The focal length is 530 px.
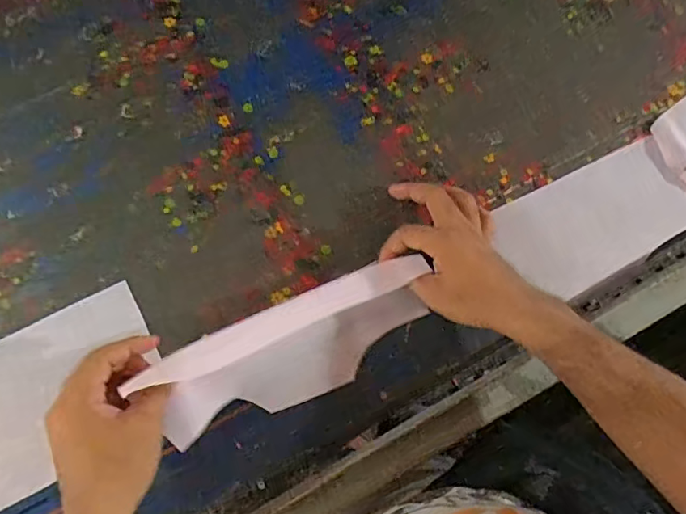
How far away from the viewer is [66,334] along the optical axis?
1.654ft

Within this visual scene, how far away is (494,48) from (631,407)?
0.41m

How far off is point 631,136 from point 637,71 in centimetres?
8.3

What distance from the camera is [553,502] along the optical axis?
1.724 feet

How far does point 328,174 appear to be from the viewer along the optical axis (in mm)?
554

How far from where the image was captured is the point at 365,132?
567mm

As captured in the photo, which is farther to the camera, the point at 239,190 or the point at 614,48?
the point at 614,48

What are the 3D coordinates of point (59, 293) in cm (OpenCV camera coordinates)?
(-27.1, 3.5, 51.5)

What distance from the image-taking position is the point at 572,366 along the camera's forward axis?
0.42 meters

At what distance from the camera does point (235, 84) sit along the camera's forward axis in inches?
22.61

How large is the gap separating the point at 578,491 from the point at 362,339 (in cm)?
26.2

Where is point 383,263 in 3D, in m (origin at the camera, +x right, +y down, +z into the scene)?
(0.038, 0.006, 0.491)

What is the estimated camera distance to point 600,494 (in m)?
0.51

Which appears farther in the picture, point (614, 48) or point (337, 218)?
point (614, 48)

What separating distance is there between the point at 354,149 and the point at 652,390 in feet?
1.15

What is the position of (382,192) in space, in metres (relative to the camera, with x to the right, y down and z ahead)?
(0.041, -0.067, 0.550)

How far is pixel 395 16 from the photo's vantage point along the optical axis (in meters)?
0.60

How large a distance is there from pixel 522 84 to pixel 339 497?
47.9cm

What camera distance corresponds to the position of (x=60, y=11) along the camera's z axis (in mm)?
589

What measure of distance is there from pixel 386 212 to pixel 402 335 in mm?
126

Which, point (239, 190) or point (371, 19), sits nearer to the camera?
point (239, 190)
